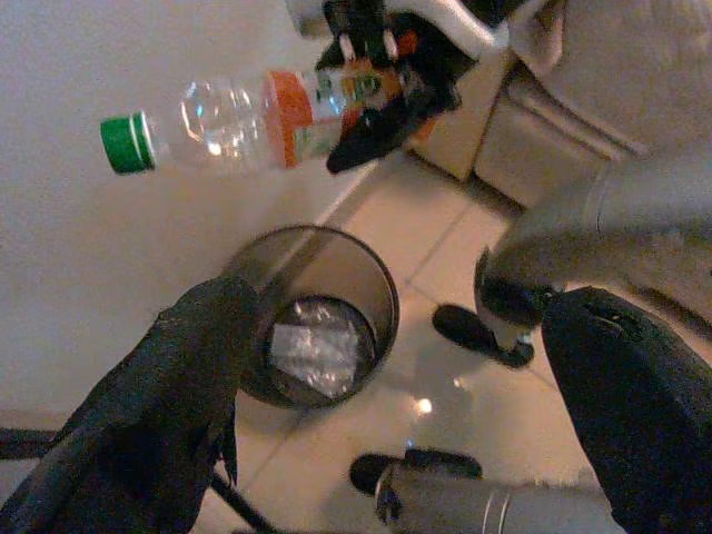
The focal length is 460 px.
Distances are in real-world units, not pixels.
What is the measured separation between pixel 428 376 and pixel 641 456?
776mm

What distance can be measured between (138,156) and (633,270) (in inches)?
13.15

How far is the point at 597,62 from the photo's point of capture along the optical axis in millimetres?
599

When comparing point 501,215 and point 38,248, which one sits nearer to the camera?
point 38,248

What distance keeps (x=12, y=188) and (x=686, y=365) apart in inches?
16.44

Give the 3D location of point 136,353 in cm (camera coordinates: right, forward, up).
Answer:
(-3.5, 7.1, -1.4)

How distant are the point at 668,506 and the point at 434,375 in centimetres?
78.3

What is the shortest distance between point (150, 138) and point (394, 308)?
460 mm

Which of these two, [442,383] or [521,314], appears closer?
[521,314]

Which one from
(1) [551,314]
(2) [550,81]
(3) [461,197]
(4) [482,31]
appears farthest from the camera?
(3) [461,197]

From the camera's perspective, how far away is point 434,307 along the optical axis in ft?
2.860

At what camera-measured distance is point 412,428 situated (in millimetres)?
792

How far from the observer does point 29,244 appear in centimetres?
37.5

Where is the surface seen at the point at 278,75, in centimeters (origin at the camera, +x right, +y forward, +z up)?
(-4.3, 24.0, 10.2)

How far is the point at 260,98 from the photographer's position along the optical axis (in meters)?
0.243

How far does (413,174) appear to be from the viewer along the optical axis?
38.10 inches

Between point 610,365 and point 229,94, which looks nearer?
point 610,365

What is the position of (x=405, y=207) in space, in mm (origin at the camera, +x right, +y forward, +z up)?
(94, 941, 122)

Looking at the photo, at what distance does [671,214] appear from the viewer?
283 mm

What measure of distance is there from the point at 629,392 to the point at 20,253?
1.456 ft

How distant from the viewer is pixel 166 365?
66 mm

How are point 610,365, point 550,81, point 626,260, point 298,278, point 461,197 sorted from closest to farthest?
1. point 610,365
2. point 626,260
3. point 550,81
4. point 298,278
5. point 461,197

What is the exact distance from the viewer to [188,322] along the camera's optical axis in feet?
0.253
